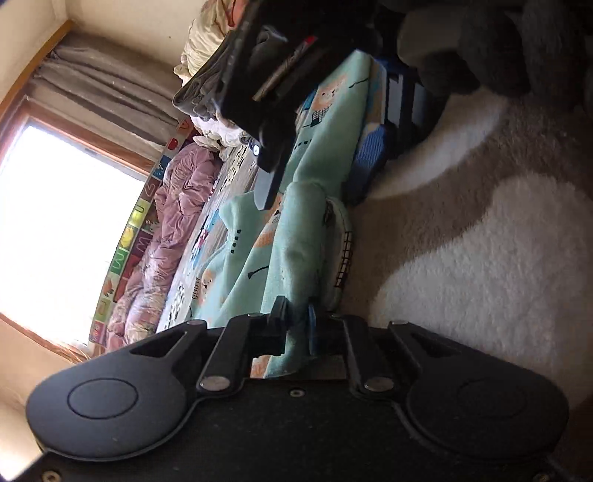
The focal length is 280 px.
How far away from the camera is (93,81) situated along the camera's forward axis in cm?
130.8

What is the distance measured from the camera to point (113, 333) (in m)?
1.301

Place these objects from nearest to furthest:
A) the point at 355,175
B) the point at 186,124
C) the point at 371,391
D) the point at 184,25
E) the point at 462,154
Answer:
1. the point at 371,391
2. the point at 462,154
3. the point at 355,175
4. the point at 184,25
5. the point at 186,124

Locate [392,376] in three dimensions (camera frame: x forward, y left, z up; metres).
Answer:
(0.061, -0.024, -0.035)

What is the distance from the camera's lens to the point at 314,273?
0.471 ft

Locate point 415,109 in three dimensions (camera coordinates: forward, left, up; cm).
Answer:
(13.9, -6.9, 7.5)

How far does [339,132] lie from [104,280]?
1801mm

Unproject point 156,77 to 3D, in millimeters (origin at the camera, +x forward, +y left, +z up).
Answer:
(1543, 1016, 1157)

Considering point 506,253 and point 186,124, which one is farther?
point 186,124

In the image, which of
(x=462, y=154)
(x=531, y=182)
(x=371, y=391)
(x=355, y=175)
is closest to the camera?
(x=371, y=391)

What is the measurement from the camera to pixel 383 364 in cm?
6.7

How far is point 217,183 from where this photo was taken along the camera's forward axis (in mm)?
1203

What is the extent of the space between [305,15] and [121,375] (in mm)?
140

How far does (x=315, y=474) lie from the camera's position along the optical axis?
3.5 cm

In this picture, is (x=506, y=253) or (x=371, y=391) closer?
(x=371, y=391)

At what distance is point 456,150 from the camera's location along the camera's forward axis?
0.402 ft

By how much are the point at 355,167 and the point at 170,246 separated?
1376 mm

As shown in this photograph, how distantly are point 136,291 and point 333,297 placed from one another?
5.217ft

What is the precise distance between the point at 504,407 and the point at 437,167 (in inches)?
4.78

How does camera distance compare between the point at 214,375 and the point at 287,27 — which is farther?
the point at 287,27

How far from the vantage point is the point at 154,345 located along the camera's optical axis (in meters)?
0.076

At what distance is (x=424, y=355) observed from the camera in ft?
0.224

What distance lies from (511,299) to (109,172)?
213.8cm
